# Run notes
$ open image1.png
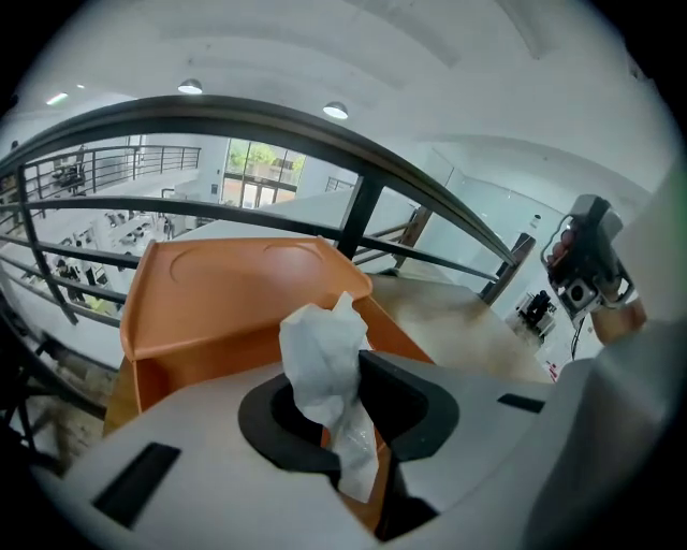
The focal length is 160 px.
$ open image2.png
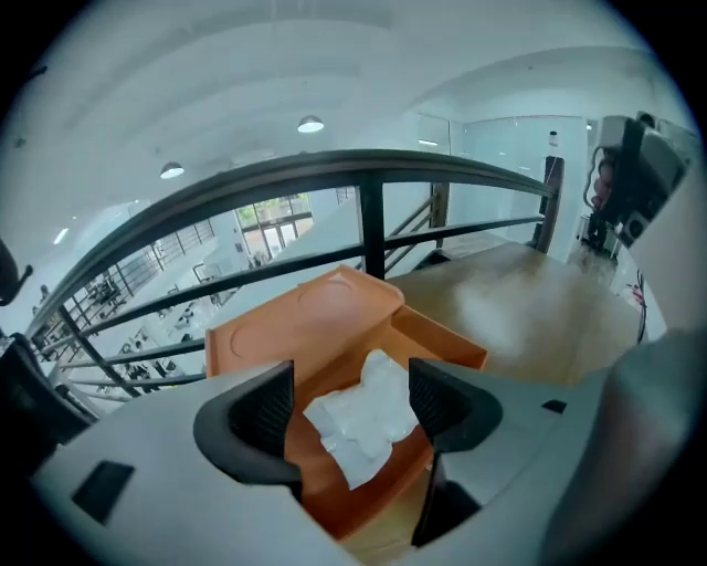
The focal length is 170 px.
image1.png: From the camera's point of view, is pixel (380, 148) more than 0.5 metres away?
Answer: no
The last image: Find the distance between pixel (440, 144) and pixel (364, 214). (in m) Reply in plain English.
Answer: About 4.78 metres, straight-line.
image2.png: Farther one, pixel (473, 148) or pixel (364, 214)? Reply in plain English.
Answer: Looks like pixel (473, 148).
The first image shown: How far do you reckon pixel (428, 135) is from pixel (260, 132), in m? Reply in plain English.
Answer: That's roughly 3.98 metres.
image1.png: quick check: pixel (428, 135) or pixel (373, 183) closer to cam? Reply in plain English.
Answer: The closer one is pixel (373, 183).
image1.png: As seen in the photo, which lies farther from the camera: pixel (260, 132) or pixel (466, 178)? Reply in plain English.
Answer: Pixel (466, 178) is the more distant one.
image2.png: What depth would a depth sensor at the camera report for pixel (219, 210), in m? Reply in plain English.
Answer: The depth is 0.27 metres.
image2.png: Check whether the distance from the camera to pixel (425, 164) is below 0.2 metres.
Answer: no
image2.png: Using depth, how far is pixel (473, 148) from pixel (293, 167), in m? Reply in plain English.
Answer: Around 5.24 metres.
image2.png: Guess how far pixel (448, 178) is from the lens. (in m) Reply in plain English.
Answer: About 0.39 metres.
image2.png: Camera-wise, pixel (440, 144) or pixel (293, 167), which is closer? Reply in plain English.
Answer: Pixel (293, 167).
